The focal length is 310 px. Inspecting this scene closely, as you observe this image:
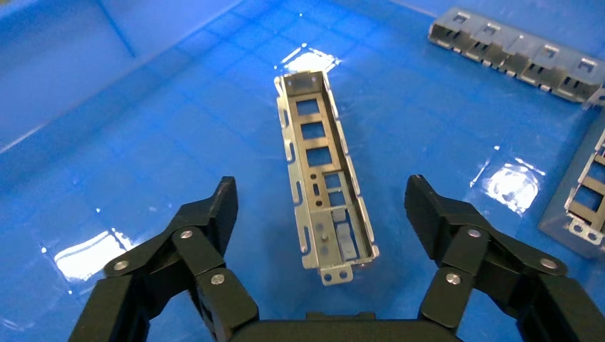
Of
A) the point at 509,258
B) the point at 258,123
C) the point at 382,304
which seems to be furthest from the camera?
the point at 258,123

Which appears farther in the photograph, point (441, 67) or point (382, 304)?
point (441, 67)

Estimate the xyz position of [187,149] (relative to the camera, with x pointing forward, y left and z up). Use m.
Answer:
(0.213, 0.079, 0.018)

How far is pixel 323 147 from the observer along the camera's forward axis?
0.656 feet

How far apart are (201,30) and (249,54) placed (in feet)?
0.19

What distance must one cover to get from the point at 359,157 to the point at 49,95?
8.89 inches

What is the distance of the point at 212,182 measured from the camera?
199mm

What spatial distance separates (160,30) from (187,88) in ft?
0.20

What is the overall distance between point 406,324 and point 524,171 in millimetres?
166

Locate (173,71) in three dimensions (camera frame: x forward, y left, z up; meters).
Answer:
(0.251, 0.106, 0.084)

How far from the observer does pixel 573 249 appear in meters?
0.16

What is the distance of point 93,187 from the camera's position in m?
0.20

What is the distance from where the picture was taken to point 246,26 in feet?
0.90

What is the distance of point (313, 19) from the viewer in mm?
272

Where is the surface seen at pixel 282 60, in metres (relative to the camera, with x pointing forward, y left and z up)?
(0.249, 0.016, 0.092)

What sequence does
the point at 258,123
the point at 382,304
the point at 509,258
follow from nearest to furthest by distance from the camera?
1. the point at 509,258
2. the point at 382,304
3. the point at 258,123

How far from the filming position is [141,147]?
216 millimetres

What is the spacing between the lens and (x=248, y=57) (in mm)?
254

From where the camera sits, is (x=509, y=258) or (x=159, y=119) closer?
(x=509, y=258)

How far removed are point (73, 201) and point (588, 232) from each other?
295mm

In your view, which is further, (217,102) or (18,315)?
(217,102)

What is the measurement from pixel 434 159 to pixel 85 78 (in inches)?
10.19

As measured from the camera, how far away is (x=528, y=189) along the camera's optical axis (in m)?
0.18
